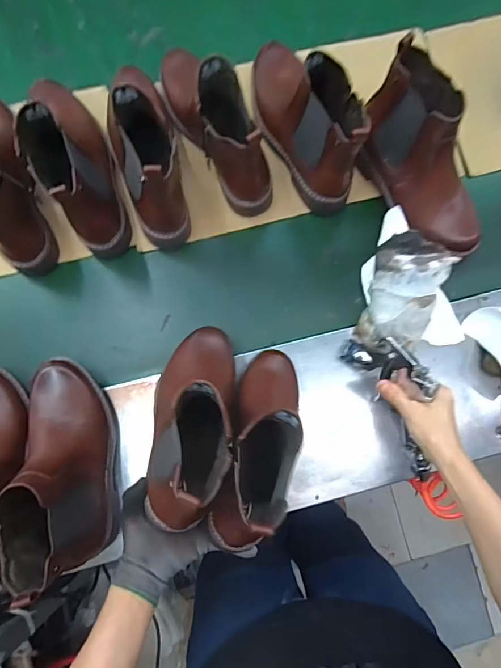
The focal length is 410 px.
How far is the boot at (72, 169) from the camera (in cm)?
53.9
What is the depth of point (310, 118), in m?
0.51
